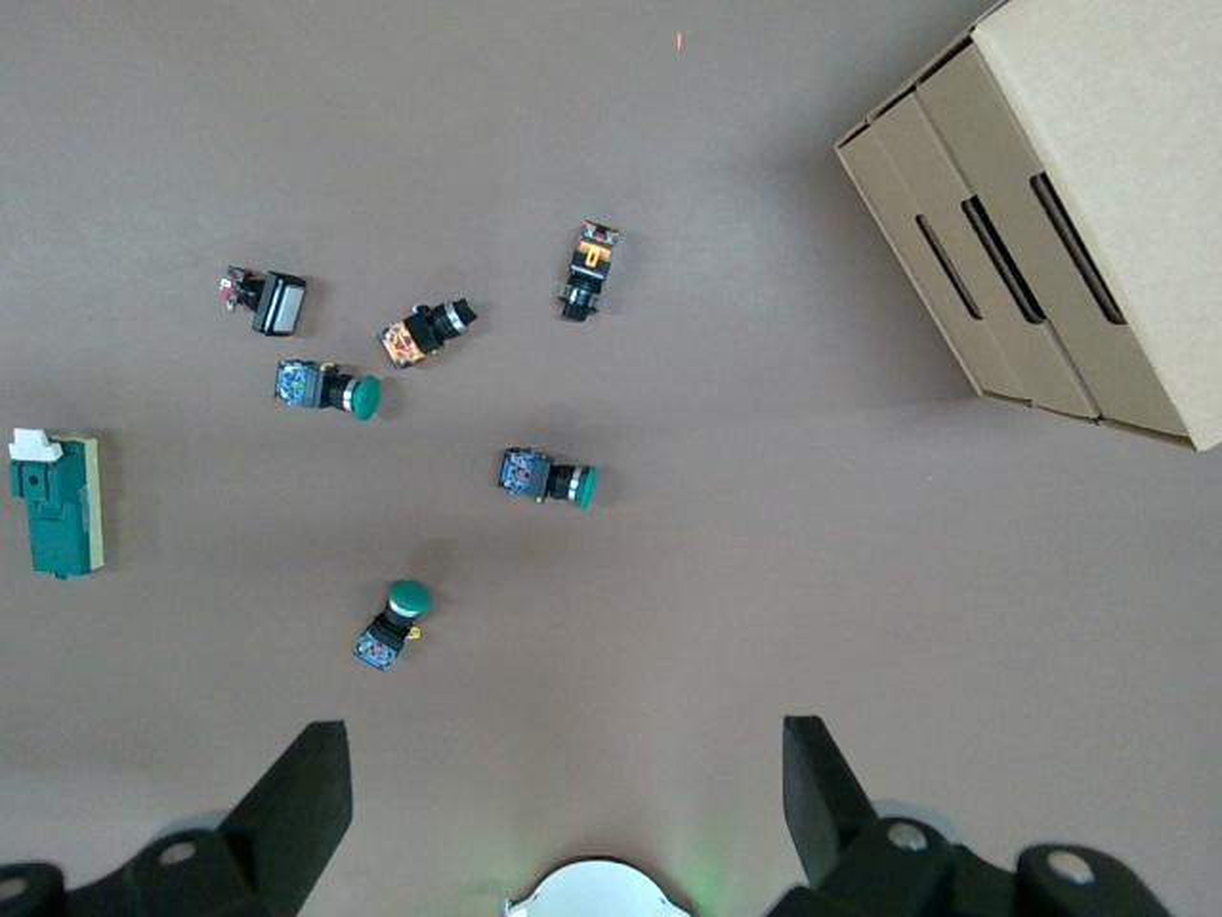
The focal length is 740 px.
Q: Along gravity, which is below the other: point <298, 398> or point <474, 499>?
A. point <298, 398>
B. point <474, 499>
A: B.
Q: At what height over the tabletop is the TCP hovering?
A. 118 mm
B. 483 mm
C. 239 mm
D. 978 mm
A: B.
